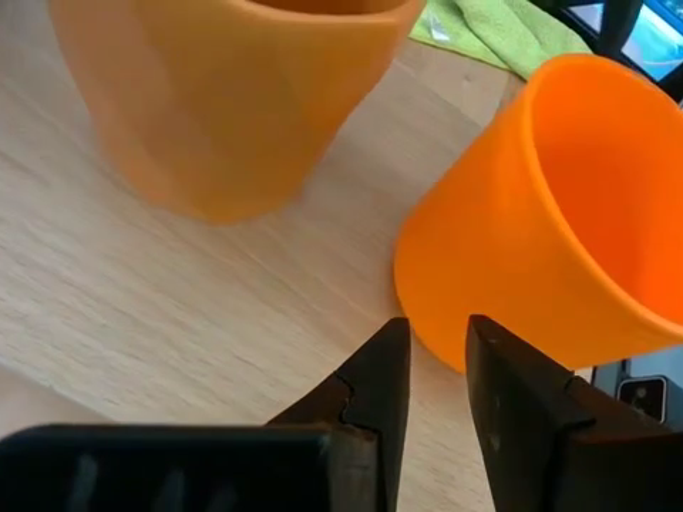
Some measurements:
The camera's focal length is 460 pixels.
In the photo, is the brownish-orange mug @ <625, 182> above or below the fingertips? In the photo, the brownish-orange mug @ <625, 182> is above the fingertips.
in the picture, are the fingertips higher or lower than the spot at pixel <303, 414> The fingertips are higher in the picture.
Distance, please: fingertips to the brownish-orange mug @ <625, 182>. My estimate: 11 centimeters.
